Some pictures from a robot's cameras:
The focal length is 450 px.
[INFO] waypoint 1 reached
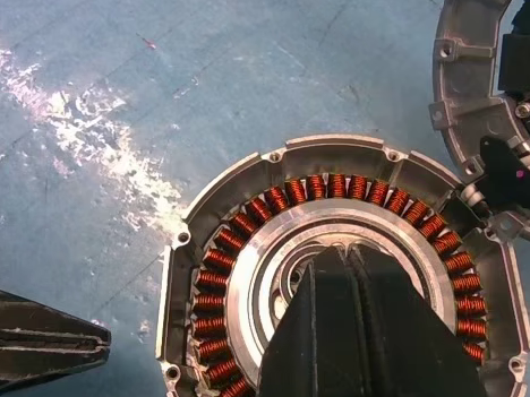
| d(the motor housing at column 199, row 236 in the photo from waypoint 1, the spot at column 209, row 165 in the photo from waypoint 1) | 0.045 m. |
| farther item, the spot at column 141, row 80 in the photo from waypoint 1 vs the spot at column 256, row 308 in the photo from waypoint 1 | The spot at column 141, row 80 in the photo from waypoint 1. |
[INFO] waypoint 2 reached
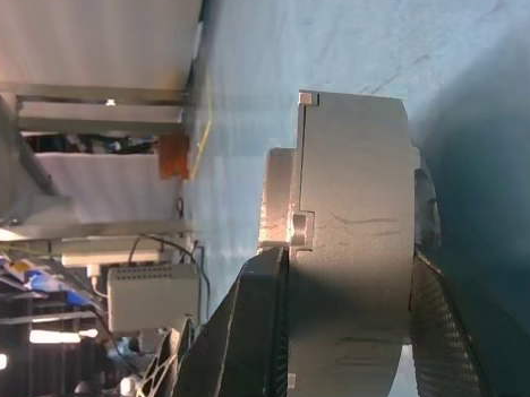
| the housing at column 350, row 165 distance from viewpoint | 0.093 m. |
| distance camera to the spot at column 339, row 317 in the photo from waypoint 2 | 0.088 m. |
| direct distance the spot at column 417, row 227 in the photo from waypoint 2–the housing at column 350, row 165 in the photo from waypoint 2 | 0.019 m. |
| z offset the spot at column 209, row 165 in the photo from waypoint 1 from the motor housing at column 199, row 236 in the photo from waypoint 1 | 0.039 m. |
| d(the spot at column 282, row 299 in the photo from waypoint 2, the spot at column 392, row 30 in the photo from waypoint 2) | 0.138 m. |
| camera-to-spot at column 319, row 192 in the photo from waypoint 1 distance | 0.134 m. |
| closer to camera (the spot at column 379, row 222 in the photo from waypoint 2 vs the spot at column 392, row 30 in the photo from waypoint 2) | The spot at column 379, row 222 in the photo from waypoint 2. |
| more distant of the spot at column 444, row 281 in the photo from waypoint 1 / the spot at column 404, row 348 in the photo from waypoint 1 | The spot at column 444, row 281 in the photo from waypoint 1. |
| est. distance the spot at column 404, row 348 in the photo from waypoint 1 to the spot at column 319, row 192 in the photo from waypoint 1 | 0.077 m. |
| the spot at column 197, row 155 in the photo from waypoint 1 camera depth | 0.171 m. |
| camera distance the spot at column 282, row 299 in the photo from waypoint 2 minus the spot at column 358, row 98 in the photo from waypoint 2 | -0.031 m. |
